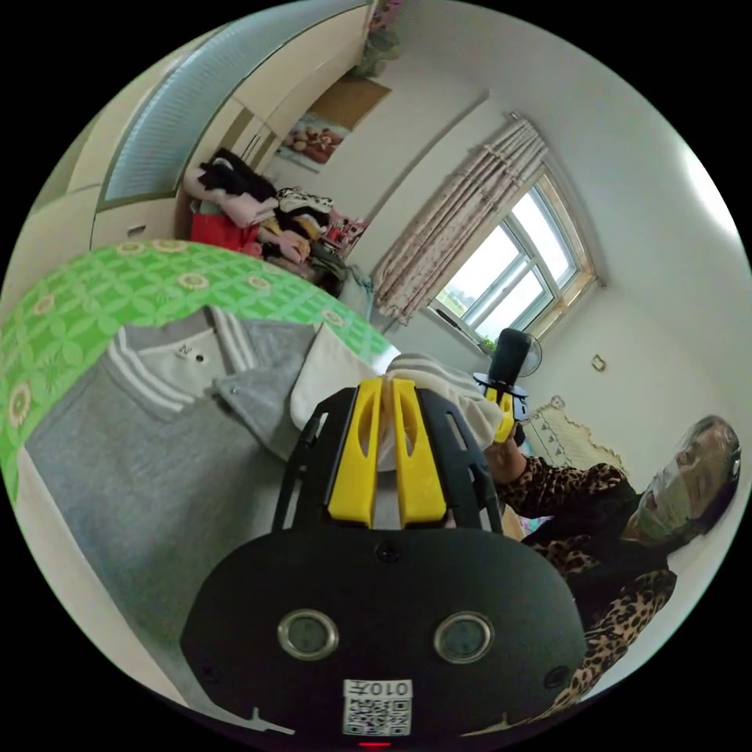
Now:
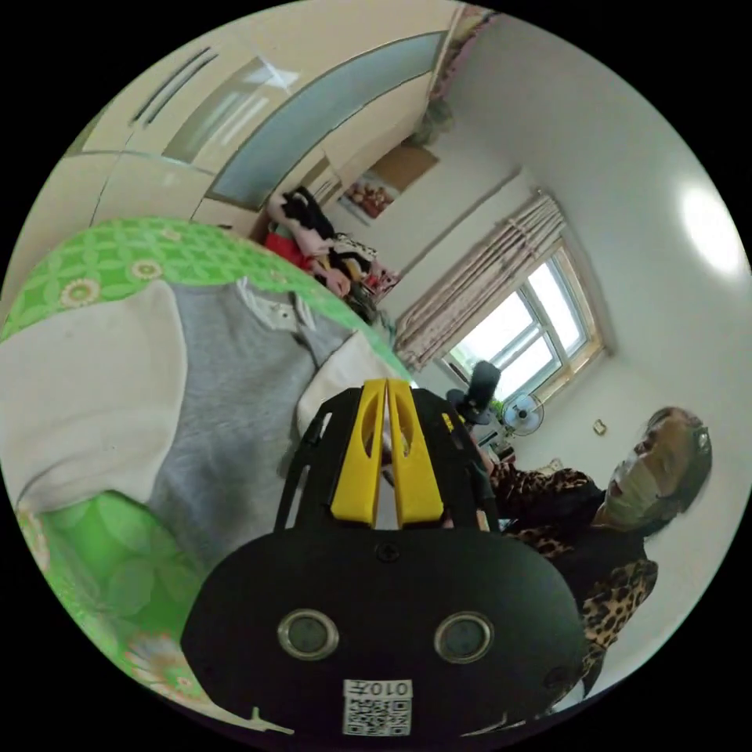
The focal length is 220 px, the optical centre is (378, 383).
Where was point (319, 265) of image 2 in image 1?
[267, 231]
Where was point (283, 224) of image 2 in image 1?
[206, 199]
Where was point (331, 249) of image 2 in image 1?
[277, 209]
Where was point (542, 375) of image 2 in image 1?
[534, 310]
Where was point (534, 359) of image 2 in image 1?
[524, 294]
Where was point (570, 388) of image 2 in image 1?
[564, 321]
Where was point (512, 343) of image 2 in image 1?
[500, 278]
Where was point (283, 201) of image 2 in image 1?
[201, 173]
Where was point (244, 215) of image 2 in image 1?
[156, 206]
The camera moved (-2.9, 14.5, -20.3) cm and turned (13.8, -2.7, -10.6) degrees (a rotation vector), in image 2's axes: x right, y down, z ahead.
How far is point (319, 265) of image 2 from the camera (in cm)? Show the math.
In image 1: (267, 231)
Lens distortion: too large to triangulate
Estimated depth ≈ 169.8 cm
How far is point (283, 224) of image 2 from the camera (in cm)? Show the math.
In image 1: (206, 199)
Lens distortion: too large to triangulate
Estimated depth ≈ 101.8 cm
